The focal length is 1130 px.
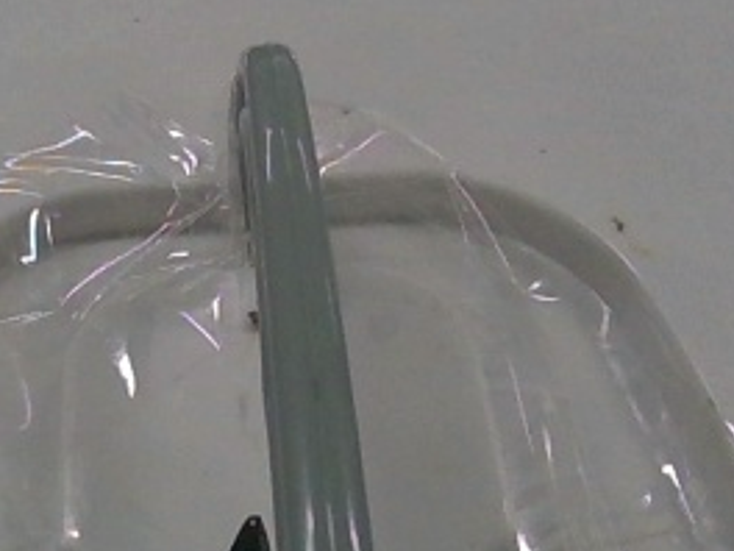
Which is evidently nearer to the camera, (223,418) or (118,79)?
(223,418)

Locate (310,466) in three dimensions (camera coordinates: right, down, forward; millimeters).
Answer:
(-4, 13, 76)

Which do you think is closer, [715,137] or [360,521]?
[360,521]

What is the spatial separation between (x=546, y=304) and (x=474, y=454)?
0.03 meters

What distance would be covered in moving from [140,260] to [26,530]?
0.126ft

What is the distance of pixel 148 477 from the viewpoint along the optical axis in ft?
0.40

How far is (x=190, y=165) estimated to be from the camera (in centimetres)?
14.8

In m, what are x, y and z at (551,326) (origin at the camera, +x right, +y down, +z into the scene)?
(0.022, 0.006, 0.140)

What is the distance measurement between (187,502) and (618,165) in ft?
0.24

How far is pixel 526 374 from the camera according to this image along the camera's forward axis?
0.441 feet

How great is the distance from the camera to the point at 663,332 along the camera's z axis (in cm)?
13.9

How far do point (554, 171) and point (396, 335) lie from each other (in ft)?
0.11

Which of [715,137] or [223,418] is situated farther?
[715,137]

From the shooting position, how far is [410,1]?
0.566 feet

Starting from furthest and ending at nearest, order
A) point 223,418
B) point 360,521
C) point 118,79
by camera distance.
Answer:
point 118,79
point 223,418
point 360,521

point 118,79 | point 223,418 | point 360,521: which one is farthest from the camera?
point 118,79

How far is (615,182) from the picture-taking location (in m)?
0.15

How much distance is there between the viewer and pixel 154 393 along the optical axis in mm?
127

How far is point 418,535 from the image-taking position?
0.12 metres

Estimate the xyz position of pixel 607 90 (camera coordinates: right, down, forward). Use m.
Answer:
(0.033, -0.026, 0.165)

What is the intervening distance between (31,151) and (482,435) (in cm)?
7.0

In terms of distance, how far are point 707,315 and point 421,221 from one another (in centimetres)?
3.6

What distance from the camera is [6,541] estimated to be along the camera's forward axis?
11.4 centimetres
